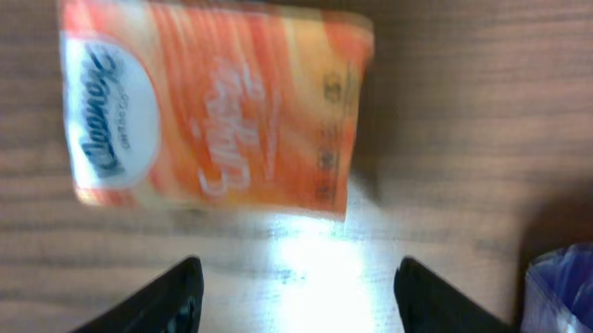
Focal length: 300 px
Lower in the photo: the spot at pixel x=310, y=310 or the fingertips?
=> the spot at pixel x=310, y=310
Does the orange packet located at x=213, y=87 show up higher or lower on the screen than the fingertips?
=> higher
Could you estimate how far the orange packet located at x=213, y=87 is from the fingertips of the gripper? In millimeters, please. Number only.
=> 61
